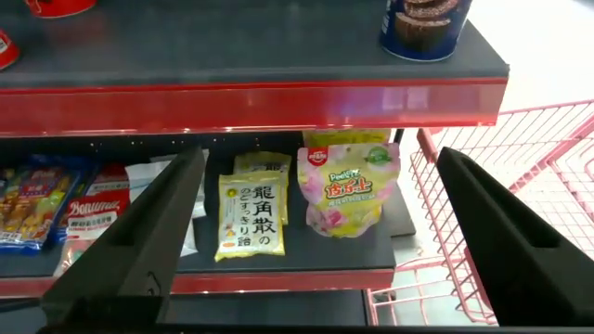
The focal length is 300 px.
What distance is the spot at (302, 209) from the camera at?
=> 0.635 meters
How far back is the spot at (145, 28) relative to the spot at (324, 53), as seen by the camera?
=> 0.049 meters
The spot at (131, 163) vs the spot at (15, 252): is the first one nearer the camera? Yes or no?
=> No
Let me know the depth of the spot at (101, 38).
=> 0.288 meters
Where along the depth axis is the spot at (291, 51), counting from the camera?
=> 0.255 meters
